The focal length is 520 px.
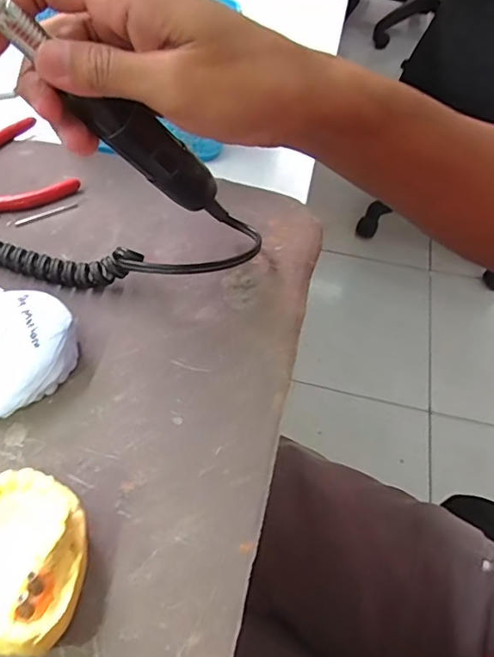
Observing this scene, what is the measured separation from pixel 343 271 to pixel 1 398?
102.0cm

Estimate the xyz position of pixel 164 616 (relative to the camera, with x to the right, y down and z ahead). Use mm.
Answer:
(-34, 114, 218)

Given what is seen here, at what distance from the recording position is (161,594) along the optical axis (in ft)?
0.728

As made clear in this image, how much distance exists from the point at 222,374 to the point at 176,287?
0.065 m

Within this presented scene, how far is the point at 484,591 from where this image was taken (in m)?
0.434

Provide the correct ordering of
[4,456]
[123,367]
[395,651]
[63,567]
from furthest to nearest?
1. [395,651]
2. [123,367]
3. [4,456]
4. [63,567]

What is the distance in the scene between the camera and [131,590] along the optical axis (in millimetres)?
222

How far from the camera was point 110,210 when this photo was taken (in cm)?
34.0

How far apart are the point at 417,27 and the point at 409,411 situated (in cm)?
162.6

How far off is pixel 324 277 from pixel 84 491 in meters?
1.015

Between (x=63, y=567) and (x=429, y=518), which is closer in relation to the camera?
(x=63, y=567)

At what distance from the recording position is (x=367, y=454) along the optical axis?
112.4 centimetres

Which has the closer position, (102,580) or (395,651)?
(102,580)

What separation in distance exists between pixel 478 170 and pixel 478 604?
13.01 inches

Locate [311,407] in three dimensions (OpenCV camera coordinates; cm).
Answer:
(13.4, 16.4, 114.7)

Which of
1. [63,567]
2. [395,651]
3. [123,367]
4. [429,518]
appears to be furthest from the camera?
[429,518]

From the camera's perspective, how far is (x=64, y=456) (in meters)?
0.249

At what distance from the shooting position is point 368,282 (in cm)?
119.0

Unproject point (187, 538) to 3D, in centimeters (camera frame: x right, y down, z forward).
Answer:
(-2.7, 9.1, 23.4)

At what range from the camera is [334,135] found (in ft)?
0.799

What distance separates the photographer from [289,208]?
1.157 ft

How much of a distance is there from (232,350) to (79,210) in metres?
0.149
